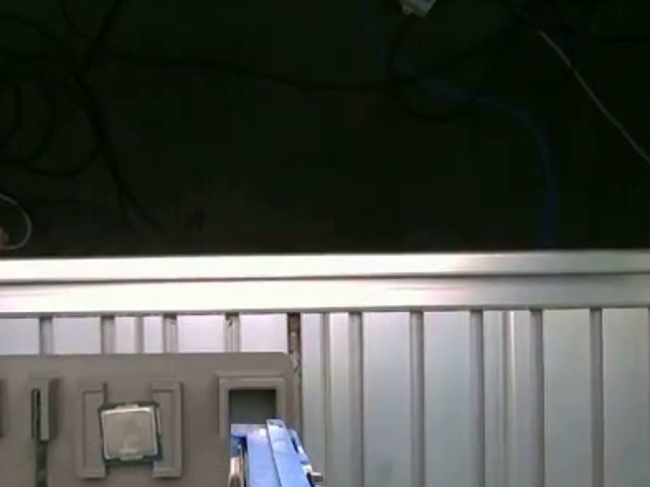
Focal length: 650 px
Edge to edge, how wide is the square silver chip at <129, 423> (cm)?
Around 3.4 cm, I'd say.
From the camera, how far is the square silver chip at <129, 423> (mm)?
That's 400 mm.
